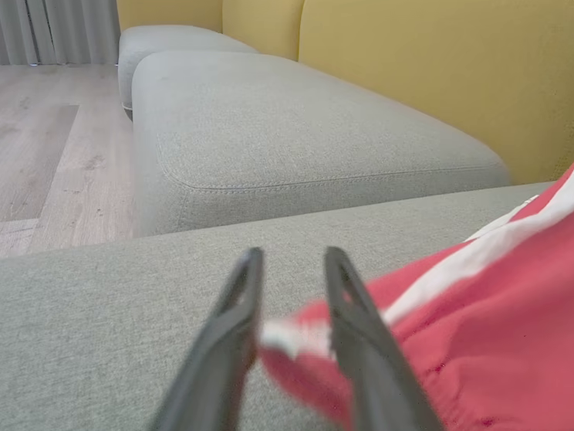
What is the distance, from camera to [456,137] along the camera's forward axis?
2.073ft

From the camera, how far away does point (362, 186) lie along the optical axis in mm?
502

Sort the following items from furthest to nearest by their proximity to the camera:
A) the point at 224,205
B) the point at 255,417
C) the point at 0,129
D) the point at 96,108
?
the point at 96,108 > the point at 0,129 > the point at 224,205 > the point at 255,417

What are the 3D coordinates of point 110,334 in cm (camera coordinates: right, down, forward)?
(-8.3, 5.6, 17.7)

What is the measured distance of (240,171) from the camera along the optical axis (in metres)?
0.47

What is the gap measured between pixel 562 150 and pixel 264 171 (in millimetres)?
490

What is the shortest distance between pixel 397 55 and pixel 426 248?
80.2 cm

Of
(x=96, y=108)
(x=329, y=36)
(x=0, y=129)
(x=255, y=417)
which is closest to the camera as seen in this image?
(x=255, y=417)

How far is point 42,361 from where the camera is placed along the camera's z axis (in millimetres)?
161

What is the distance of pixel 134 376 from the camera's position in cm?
15.5

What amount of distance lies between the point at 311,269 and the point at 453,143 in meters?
0.47

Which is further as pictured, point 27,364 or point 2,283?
point 2,283

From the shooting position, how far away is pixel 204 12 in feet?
7.82

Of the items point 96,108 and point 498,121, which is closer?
point 498,121

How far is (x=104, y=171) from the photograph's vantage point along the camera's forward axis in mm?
1257

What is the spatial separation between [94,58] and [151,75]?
2551 mm

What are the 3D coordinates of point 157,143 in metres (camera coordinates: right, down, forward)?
(-0.188, -0.104, 0.552)

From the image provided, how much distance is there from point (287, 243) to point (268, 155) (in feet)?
0.83

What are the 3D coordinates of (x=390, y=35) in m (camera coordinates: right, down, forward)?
(0.259, -0.446, 0.944)

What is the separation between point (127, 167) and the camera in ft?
4.28

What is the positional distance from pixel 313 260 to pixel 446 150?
16.95 inches

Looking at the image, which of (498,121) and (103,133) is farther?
(103,133)

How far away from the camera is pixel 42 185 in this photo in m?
1.14
